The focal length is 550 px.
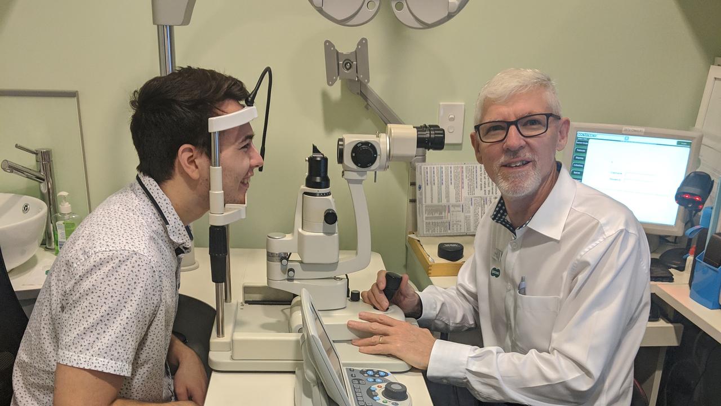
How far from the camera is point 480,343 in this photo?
5.75ft

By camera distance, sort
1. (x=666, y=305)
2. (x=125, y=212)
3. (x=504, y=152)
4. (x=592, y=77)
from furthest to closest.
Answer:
(x=592, y=77), (x=666, y=305), (x=504, y=152), (x=125, y=212)

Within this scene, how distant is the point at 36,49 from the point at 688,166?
2287mm

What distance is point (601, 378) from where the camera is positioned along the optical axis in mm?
1274

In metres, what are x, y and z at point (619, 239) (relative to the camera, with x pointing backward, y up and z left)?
(-1.25, -0.08, -0.59)

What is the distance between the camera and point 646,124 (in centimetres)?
220

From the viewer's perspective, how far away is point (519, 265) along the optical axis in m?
1.42

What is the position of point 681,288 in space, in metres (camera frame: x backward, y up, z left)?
(-1.69, -0.26, -0.98)

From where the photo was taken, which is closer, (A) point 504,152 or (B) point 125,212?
(B) point 125,212

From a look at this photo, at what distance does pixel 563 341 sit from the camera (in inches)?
48.4

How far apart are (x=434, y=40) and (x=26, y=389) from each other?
1.64 m

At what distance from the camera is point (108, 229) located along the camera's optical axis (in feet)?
3.51

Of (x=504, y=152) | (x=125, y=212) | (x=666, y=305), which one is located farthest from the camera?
(x=666, y=305)

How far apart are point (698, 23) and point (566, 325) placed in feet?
4.96

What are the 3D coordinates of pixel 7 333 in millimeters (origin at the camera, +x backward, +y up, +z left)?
(-1248, -295, 798)

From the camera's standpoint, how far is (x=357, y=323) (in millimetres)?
1282

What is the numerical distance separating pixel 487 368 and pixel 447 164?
3.32 ft

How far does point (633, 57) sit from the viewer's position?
2119 millimetres

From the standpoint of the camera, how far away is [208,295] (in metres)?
1.69

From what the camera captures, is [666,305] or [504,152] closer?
[504,152]

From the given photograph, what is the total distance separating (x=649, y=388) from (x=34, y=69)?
2.39 m

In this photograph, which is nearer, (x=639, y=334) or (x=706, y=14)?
(x=639, y=334)

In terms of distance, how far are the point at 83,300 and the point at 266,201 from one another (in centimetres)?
116
